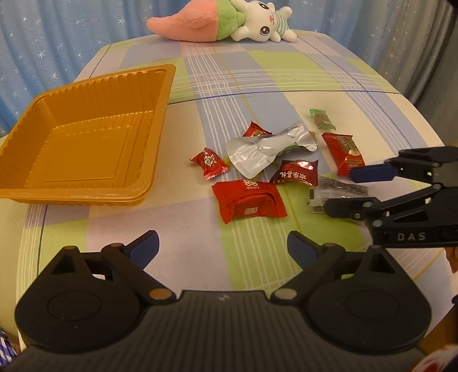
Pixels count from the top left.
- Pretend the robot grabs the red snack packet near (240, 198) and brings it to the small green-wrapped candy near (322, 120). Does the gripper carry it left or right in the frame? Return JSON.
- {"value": "right"}
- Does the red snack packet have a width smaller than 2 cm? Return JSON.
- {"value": false}
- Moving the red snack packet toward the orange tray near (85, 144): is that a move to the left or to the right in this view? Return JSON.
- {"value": "left"}
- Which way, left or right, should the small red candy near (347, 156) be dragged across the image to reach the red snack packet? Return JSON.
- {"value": "left"}
